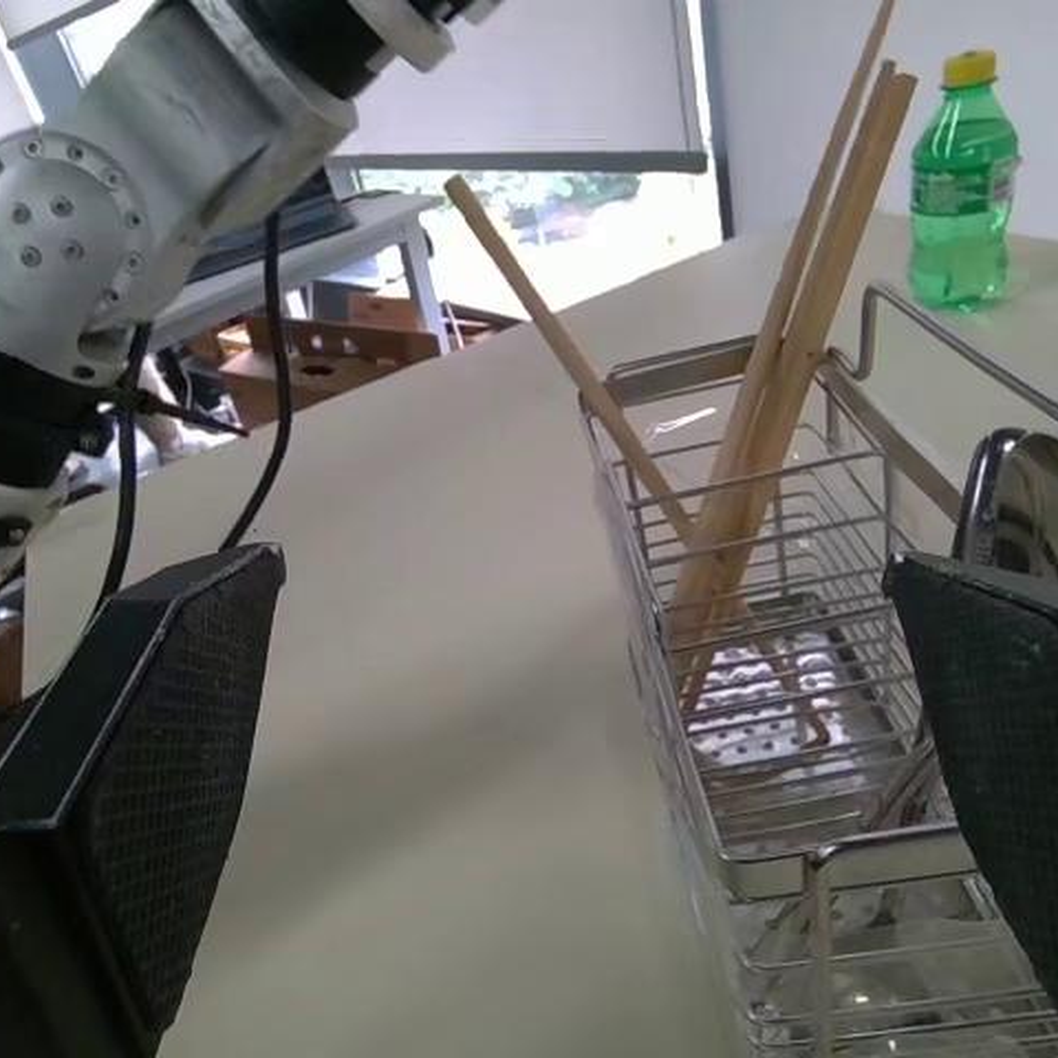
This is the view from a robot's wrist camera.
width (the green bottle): 6.6cm
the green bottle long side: 16.5cm
